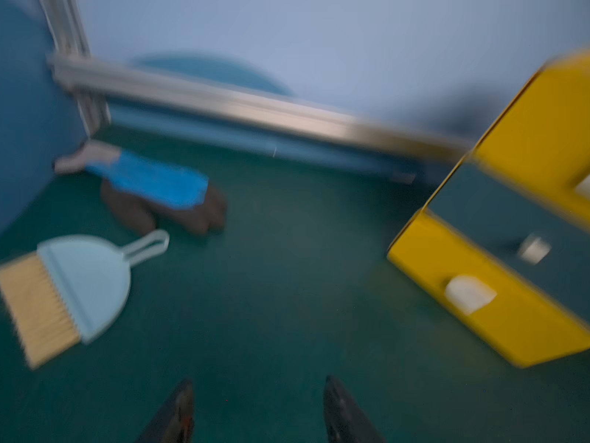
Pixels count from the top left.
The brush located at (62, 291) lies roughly 235 mm from the fingertips.
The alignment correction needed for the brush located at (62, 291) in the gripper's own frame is 188 mm to the left and 63 mm down.
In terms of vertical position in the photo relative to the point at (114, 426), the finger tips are further up.
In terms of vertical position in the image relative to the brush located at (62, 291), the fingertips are further down.
